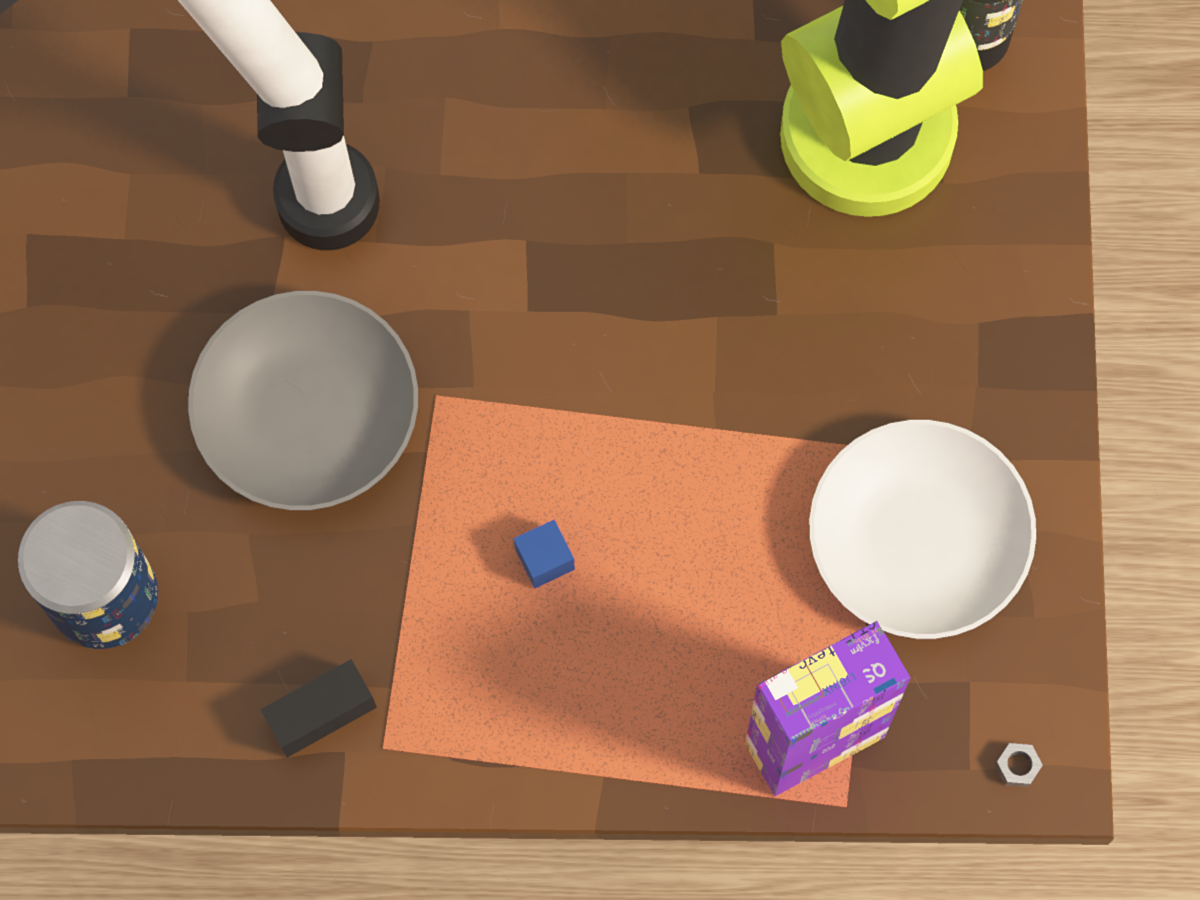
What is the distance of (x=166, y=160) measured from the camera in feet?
6.881

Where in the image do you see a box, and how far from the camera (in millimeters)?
(825,708), 1791 millimeters

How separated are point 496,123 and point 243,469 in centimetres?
30.6

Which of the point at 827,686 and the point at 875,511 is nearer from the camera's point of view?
the point at 827,686

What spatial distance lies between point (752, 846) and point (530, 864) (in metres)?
0.209

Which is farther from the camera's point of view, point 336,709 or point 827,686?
point 336,709

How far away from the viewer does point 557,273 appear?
207.1cm

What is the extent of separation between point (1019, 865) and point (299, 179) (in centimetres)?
115.4

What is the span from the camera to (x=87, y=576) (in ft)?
6.231

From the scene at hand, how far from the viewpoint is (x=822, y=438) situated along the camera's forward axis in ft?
6.680

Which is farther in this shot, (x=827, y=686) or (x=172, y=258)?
(x=172, y=258)

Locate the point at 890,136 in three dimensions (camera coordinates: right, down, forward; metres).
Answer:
(0.191, -0.206, 1.971)

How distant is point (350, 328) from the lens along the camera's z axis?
2.043 metres

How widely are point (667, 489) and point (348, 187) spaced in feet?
0.975

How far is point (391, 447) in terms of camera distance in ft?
6.608

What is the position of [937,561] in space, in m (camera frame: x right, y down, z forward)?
(0.225, 0.074, 2.005)

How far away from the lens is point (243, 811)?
6.453 feet

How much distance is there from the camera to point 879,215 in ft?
6.813
